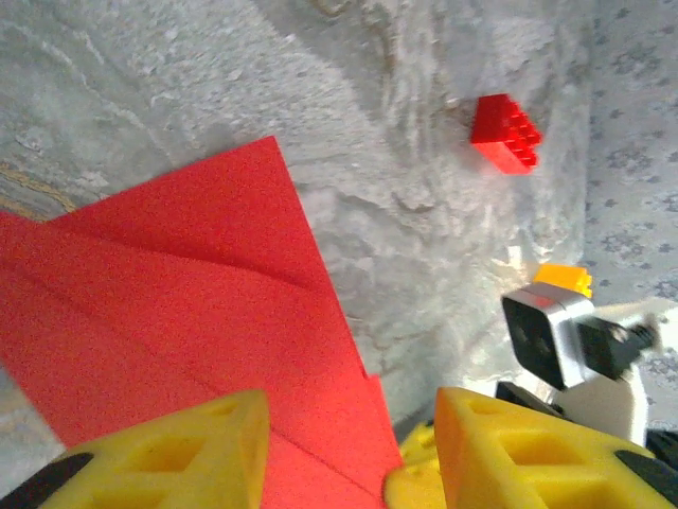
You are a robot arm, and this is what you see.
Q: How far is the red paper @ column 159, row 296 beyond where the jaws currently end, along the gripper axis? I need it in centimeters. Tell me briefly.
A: Around 3.7 centimeters to go.
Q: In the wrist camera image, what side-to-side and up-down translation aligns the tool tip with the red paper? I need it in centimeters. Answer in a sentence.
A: Adjust 5.7 centimeters left and 0.7 centimeters up.
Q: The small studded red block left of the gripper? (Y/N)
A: N.
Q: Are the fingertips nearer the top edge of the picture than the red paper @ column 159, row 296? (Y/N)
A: N.
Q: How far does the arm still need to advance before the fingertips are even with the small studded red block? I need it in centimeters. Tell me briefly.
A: Looks like 19.4 centimeters.
